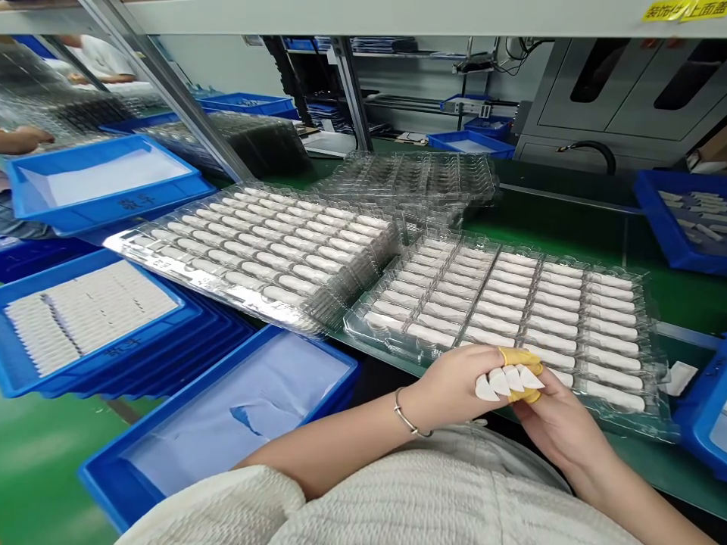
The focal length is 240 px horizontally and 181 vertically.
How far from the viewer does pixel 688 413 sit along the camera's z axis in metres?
0.216

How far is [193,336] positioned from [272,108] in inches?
71.09

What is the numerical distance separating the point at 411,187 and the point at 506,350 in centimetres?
64.2

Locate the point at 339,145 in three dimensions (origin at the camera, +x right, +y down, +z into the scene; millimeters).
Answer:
(-117, -986, 1465)

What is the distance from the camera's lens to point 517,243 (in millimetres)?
448

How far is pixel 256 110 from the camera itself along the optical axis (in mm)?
1696

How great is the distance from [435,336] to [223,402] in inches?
31.60

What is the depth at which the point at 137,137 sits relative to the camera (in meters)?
1.122

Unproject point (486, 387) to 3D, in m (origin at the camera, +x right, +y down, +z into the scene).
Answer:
(0.109, 0.137, 0.190)

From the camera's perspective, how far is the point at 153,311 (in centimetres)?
101.3

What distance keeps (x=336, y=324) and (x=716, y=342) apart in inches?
29.15

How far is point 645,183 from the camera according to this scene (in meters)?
0.544

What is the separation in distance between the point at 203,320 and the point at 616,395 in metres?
1.138

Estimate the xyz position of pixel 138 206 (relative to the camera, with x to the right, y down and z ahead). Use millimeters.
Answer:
(-591, -242, 845)

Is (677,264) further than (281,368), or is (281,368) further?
(281,368)

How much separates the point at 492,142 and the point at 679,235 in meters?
1.620

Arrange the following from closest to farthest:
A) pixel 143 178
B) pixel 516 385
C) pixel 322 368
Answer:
pixel 516 385, pixel 322 368, pixel 143 178

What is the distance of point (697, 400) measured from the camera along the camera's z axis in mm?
222

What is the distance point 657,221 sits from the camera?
17.86 inches

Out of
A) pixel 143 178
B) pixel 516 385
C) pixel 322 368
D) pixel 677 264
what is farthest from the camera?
pixel 143 178

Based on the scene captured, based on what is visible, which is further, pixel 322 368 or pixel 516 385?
pixel 322 368

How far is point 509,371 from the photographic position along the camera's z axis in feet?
0.619
